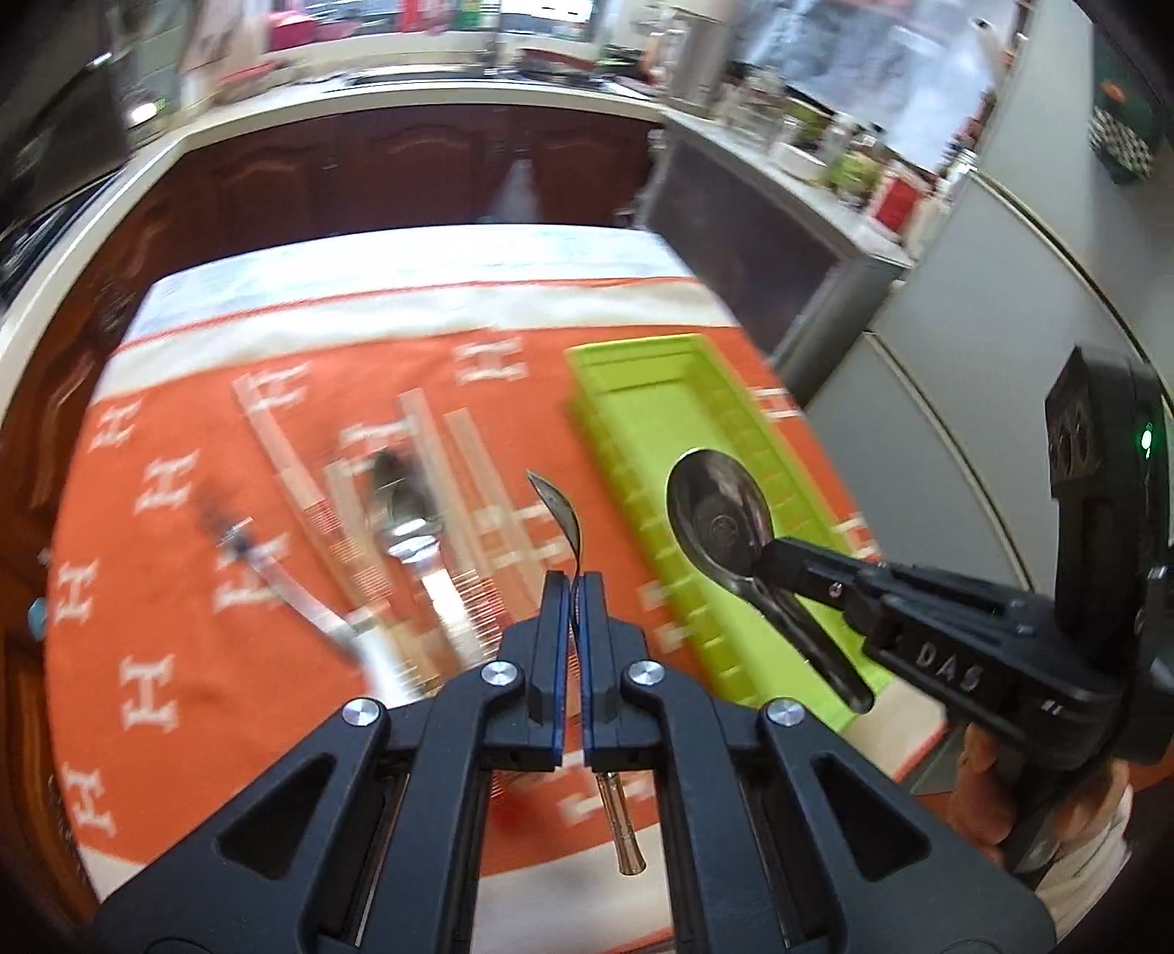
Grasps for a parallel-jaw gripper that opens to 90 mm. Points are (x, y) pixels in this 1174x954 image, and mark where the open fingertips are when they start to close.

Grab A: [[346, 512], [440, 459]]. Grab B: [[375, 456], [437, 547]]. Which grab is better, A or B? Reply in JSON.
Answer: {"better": "A", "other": "slips"}

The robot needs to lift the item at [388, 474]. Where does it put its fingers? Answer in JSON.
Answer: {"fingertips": [[344, 503], [465, 495]]}

